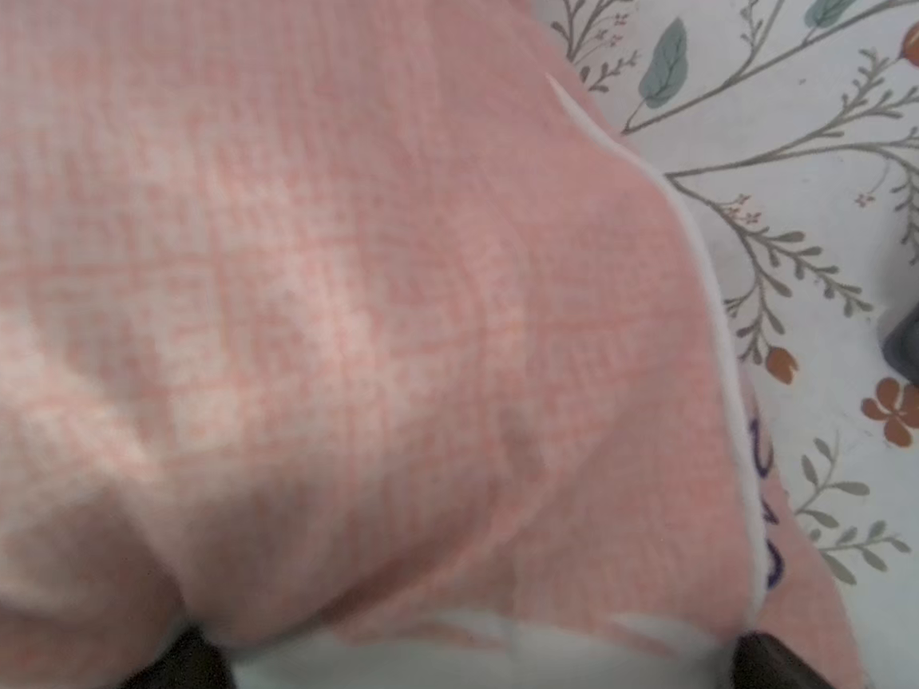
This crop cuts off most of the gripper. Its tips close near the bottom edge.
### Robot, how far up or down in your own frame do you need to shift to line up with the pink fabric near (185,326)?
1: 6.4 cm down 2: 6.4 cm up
2: 6.4 cm up

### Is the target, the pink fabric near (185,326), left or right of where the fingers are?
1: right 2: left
2: left

